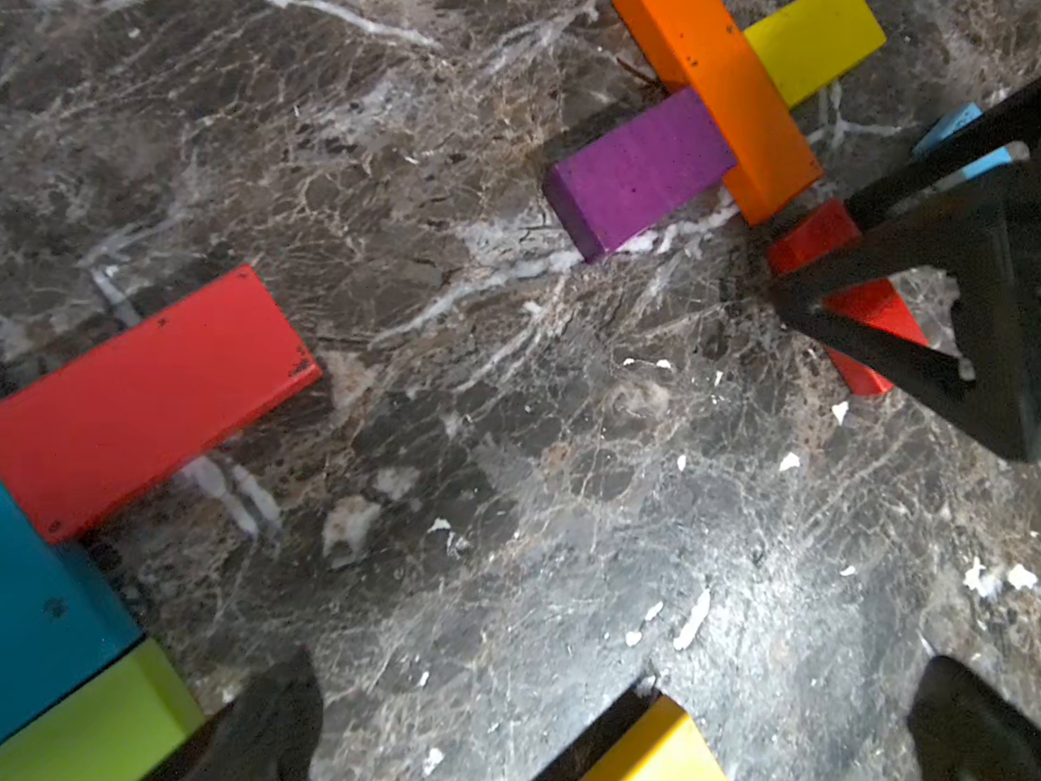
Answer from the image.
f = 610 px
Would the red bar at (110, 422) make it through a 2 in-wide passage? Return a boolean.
true

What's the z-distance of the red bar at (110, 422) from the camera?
5.1 in

